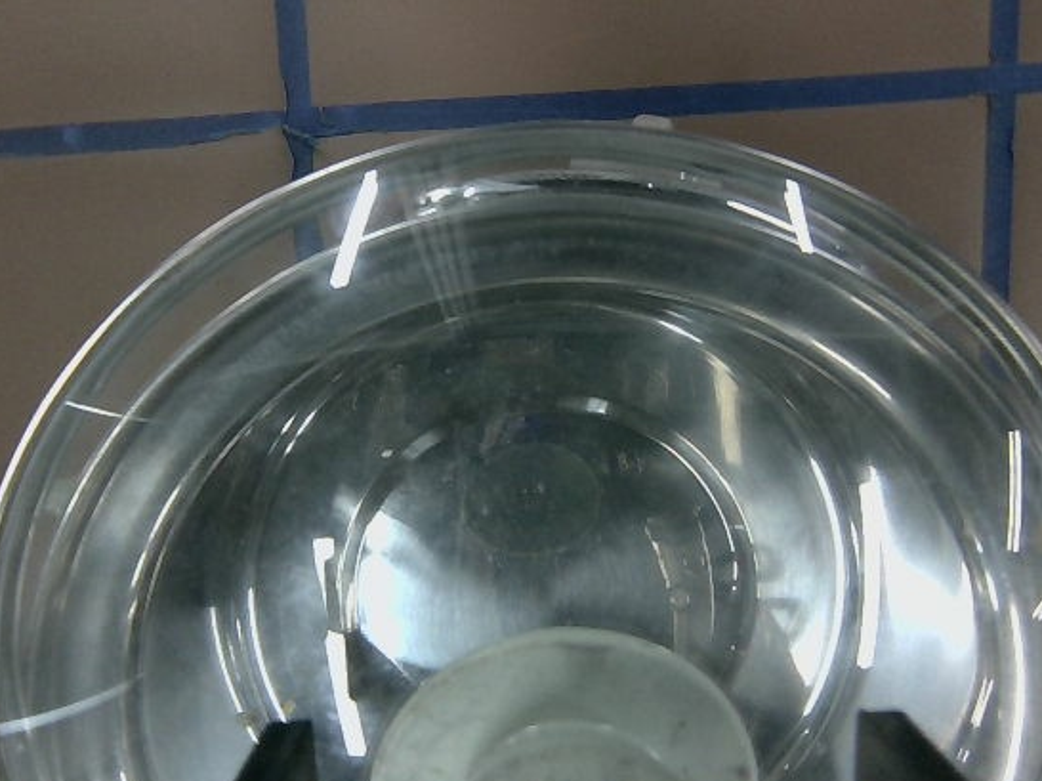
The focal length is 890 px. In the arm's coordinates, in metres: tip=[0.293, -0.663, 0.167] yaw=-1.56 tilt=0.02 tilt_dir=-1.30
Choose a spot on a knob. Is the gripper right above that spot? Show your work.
Knob: at (556, 759)
Going straight down, the gripper lands at: (579, 734)
Error right in the picture ≈ -0.005 m
Error up in the picture ≈ 0.004 m
Picture right, in the arm's axes = (cos(yaw), sin(yaw)) = (cos(-1.56), sin(-1.56)) = (0.011, -1.000)
Picture up, in the arm's axes = (-sin(yaw), cos(yaw)) = (1.000, 0.011)
Move = error right * picture right + error up * picture up = -0.005 * (0.011, -1.000) + 0.004 * (1.000, 0.011) = (0.004, 0.005) m
Goal = tip + move = (0.293, -0.663) + (0.004, 0.005) = (0.297, -0.658) m
Length of the move = sqrt(0.004^2 + 0.005^2) = 0.006 m
Lined up (within 0.02 m)? 0.006 < 0.02, so yes
